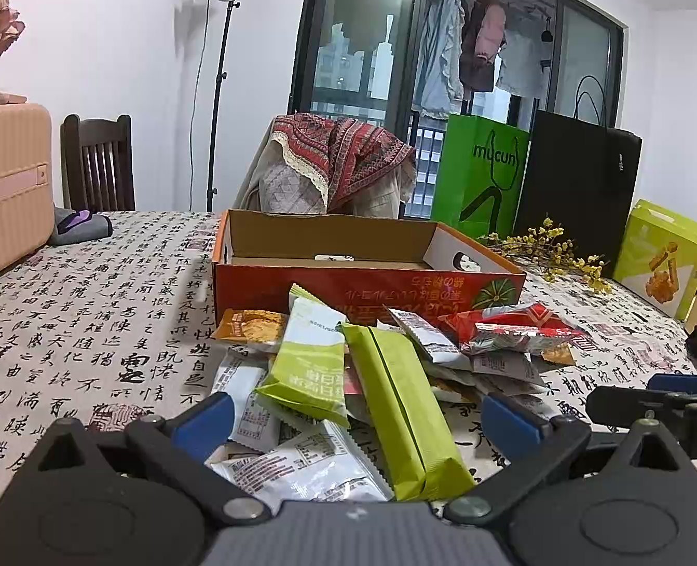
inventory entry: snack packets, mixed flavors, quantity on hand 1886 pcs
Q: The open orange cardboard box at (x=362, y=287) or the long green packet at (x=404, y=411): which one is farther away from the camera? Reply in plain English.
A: In terms of distance to the camera, between the open orange cardboard box at (x=362, y=287) and the long green packet at (x=404, y=411) the larger belongs to the open orange cardboard box.
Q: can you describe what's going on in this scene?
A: a pile of wrapped packets sits on a table covered with a cloth printed with chinese characters, with an open box just behind it. the gripper's dark jaws are in the foreground. further back there are bags, a draped patterned cloth and clothes hanging by the window.
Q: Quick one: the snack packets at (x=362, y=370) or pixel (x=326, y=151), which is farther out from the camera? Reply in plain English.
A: Between pixel (x=326, y=151) and the snack packets at (x=362, y=370), the object deeper in the scene is pixel (x=326, y=151).
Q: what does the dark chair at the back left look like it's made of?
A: dark wood
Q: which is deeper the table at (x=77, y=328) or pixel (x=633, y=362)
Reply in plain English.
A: Between pixel (x=633, y=362) and the table at (x=77, y=328), the one that lies farther from the camera is pixel (x=633, y=362).
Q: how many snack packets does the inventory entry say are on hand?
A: the entry says there are 1886 pcs on hand.
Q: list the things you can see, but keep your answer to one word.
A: packets
